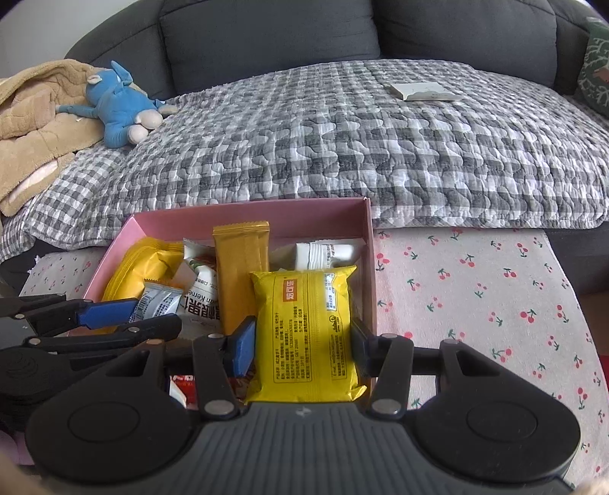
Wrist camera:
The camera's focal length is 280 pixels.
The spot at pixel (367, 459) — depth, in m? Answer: 0.041 m
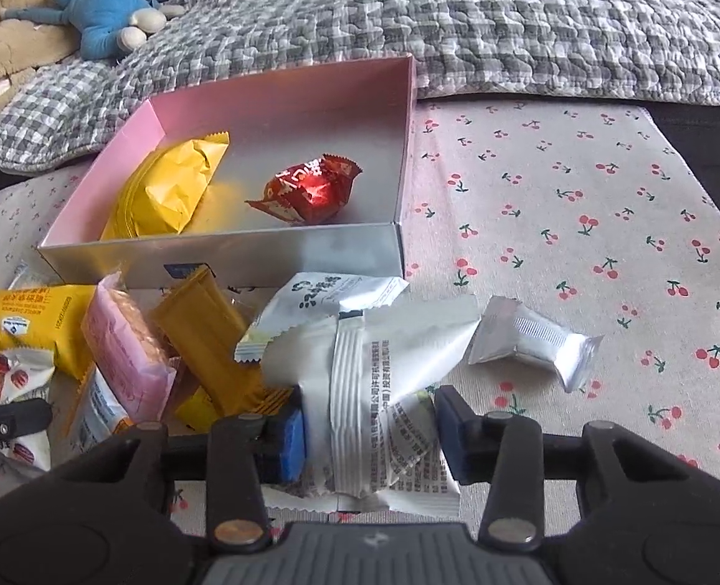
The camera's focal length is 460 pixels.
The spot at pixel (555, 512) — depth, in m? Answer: 0.157 m
